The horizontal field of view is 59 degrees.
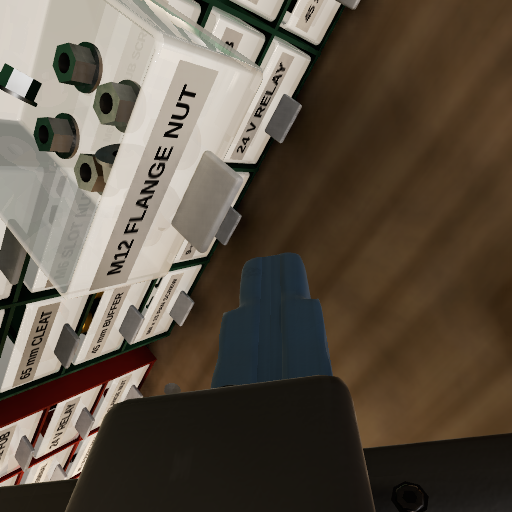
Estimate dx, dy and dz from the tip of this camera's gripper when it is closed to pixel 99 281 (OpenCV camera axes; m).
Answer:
(-0.076, 0.000, 0.037)

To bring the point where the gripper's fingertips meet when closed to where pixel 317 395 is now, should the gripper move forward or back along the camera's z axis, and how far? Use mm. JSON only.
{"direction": "back", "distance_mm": 106}

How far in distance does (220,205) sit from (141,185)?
0.033 meters

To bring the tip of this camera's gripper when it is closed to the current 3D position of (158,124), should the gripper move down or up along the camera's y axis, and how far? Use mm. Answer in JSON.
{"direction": "up", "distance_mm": 58}

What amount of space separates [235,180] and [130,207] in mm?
43

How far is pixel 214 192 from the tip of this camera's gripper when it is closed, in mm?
55

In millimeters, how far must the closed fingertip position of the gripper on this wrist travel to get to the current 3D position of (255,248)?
329

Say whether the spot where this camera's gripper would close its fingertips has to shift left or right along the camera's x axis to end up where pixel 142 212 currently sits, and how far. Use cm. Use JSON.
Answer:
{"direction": "left", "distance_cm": 5.5}

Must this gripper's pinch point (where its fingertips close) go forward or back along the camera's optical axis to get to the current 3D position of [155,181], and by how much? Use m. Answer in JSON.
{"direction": "forward", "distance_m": 0.021}

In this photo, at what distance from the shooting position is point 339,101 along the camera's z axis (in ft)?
1.342

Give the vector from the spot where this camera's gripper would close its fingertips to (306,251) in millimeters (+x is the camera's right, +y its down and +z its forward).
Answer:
(43, -16, 292)

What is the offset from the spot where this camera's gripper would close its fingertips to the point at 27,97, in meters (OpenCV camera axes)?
(-0.142, -0.105, 0.106)

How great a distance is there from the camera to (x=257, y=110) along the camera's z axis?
40.3 centimetres

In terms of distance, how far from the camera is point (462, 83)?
0.350 metres

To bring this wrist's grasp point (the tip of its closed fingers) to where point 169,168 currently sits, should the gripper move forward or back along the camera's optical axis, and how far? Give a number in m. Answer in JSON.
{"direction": "forward", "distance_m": 0.021}

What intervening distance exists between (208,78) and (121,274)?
0.094 metres

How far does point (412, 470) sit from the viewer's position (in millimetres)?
64

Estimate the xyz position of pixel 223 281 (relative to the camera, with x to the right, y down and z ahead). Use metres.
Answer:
(-0.038, 0.029, 0.518)

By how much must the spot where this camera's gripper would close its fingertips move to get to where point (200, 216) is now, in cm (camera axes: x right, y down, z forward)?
(-3.2, -2.9, 3.6)

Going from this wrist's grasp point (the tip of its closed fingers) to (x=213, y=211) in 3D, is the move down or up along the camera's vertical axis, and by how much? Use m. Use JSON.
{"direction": "up", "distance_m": 0.030}
